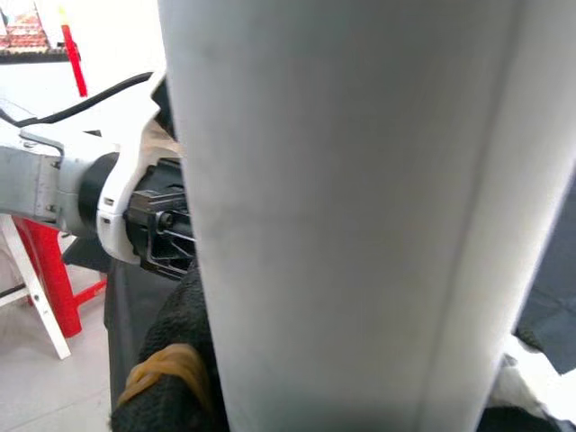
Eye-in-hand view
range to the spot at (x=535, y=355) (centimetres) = 7
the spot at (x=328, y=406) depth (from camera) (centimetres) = 6
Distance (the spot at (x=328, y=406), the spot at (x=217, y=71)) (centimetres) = 6
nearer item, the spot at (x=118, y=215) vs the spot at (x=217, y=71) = spot at (x=217, y=71)
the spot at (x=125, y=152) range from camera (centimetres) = 17
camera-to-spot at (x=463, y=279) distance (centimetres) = 5
